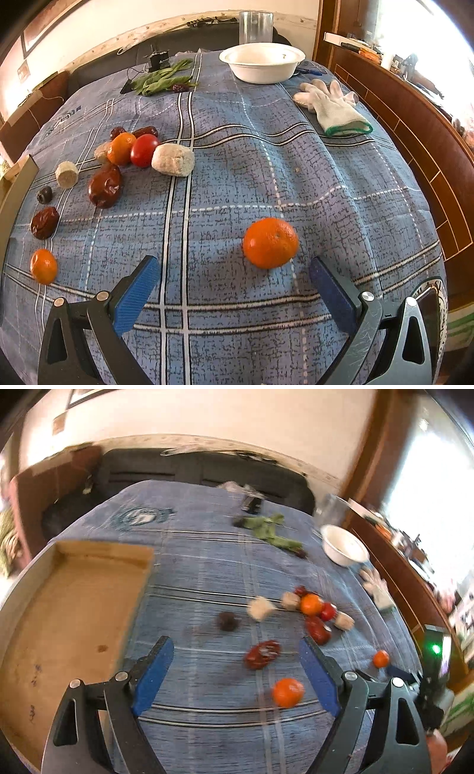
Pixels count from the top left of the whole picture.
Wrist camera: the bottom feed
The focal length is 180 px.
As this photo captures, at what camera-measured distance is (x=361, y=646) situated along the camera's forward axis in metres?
0.24

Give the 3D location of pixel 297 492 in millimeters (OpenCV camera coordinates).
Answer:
(463, -719, 1188)

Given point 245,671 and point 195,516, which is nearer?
point 245,671

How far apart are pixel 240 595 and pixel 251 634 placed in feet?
0.21

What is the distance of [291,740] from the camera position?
13.2 centimetres

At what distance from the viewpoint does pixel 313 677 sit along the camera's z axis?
8.6 cm

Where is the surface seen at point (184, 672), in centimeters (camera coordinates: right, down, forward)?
(-5.3, 8.6, 16.6)

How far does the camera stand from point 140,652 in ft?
0.55

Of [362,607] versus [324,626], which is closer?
[324,626]

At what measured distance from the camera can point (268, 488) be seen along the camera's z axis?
3.901 feet

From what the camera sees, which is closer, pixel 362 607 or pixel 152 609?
pixel 152 609

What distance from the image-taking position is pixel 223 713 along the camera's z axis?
0.14 metres

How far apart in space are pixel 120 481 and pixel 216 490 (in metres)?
1.09

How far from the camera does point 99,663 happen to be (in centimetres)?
13.7

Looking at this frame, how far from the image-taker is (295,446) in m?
1.12

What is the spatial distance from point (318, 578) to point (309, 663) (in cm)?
27.0

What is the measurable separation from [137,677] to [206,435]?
5.409 feet

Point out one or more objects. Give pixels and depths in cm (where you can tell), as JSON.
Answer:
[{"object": "shallow brown cardboard tray", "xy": [59, 626]}, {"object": "wrinkled dark-red date", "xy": [262, 655], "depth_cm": 18.2}, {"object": "round orange tangerine", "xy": [288, 692], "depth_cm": 15.0}]
